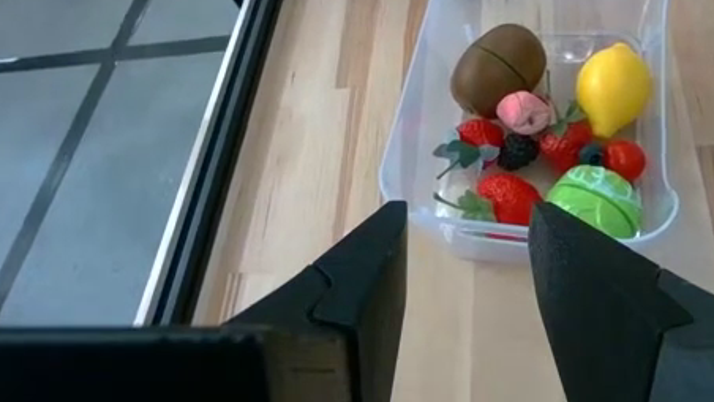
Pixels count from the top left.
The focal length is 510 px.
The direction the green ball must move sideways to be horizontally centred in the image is left.
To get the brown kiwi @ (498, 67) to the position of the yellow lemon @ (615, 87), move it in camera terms 6.4 cm to the right, 1.5 cm down and 2.4 cm back.
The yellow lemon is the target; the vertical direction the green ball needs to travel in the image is up.
